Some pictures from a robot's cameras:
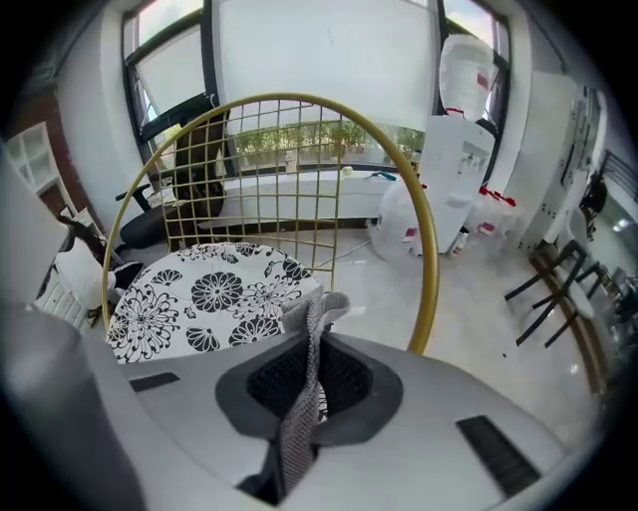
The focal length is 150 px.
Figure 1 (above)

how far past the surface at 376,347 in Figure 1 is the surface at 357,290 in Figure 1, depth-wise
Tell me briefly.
Something like 69.3 centimeters.
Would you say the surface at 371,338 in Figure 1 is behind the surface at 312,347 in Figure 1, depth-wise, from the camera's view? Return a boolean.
true
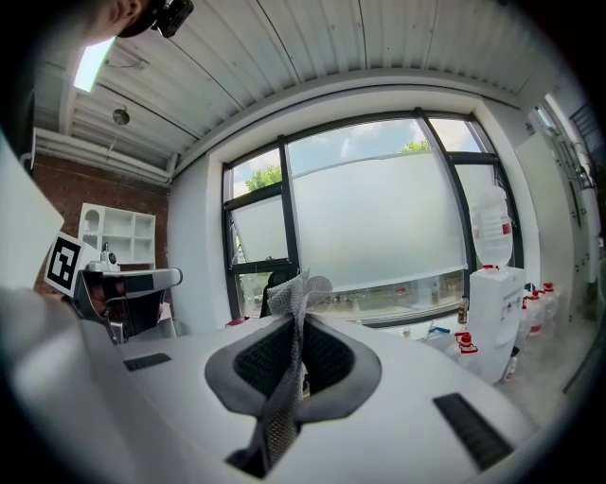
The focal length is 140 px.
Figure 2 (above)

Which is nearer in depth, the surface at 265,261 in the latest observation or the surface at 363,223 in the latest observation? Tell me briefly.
The surface at 363,223 in the latest observation is the nearer one.
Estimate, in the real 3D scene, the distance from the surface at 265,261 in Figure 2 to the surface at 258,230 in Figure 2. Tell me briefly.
Roughly 38.8 centimeters in a straight line.
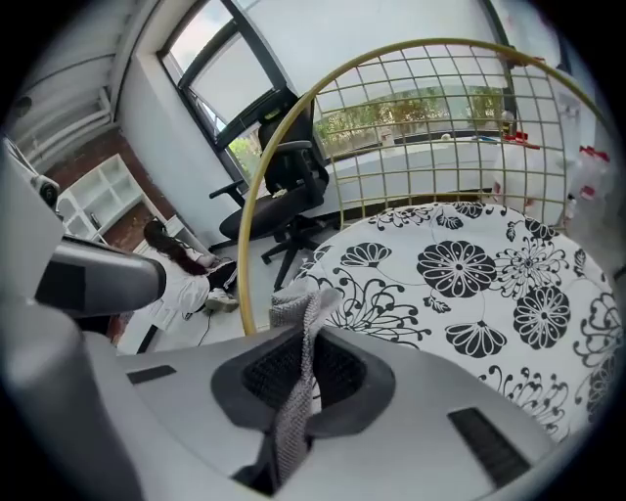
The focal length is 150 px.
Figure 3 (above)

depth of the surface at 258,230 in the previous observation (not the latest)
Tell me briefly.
162.0 centimeters.
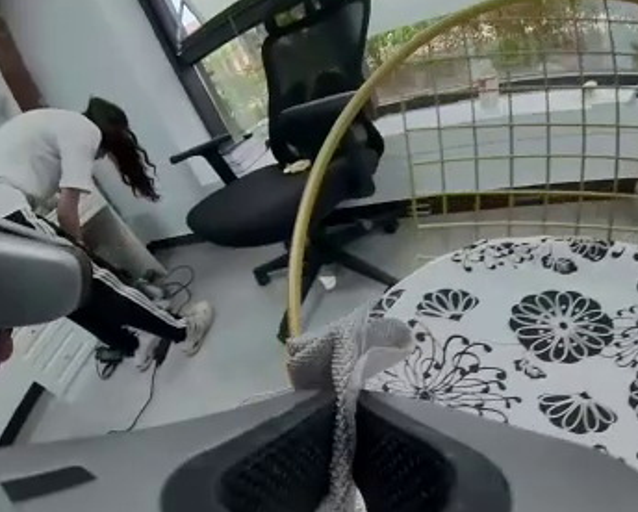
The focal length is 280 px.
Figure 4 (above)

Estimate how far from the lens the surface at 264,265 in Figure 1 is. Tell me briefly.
I'd say 26.2 centimeters.
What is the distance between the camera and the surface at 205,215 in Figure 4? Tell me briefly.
Looks like 79.7 centimeters.
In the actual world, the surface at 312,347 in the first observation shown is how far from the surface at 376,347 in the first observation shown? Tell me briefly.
4.3 centimeters
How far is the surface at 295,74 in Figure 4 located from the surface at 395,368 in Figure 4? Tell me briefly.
~108.8 centimeters
